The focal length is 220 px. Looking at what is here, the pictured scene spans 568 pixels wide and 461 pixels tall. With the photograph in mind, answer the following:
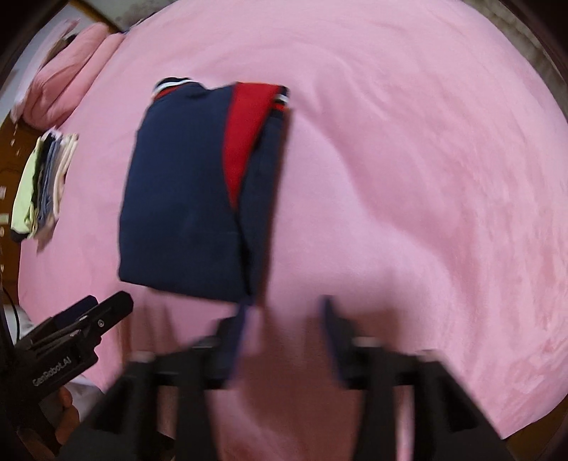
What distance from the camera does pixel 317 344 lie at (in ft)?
0.47

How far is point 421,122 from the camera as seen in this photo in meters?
0.14

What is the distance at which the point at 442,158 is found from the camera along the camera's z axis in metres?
0.13

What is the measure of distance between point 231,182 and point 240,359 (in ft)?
0.45

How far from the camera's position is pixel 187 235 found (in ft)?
0.52

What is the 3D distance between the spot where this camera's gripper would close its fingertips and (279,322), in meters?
0.03

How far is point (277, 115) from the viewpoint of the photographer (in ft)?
0.51

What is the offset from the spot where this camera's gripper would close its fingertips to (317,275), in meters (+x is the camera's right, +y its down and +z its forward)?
(0.022, -0.016, 0.020)

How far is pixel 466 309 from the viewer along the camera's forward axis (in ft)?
0.37

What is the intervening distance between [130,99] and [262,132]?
0.37 m

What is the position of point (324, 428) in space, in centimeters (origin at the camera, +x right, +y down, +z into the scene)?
(3.4, 15.1, 13.2)

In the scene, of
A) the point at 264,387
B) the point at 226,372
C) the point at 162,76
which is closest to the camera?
the point at 226,372

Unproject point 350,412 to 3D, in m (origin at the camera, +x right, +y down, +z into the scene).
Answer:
(0.052, 0.131, 0.129)

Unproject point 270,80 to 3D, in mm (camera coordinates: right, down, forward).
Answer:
(-14, -173, 183)

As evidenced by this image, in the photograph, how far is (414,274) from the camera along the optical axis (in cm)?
13.1

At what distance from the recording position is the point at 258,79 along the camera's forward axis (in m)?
0.19

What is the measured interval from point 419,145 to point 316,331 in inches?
6.44

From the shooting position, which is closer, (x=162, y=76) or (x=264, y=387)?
(x=264, y=387)

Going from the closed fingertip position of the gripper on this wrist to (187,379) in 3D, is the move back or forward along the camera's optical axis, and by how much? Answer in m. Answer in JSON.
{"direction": "back", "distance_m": 0.068}

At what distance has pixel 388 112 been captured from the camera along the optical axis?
0.14m

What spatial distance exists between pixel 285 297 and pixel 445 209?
13.6cm

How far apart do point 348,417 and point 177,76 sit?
471mm

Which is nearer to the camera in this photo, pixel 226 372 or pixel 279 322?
pixel 226 372

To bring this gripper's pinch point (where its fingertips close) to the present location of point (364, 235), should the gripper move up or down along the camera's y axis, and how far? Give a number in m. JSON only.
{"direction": "up", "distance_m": 0.043}

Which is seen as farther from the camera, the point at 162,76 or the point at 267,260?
the point at 162,76

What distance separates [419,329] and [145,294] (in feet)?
0.82

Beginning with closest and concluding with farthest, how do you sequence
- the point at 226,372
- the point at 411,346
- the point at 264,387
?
the point at 226,372, the point at 411,346, the point at 264,387
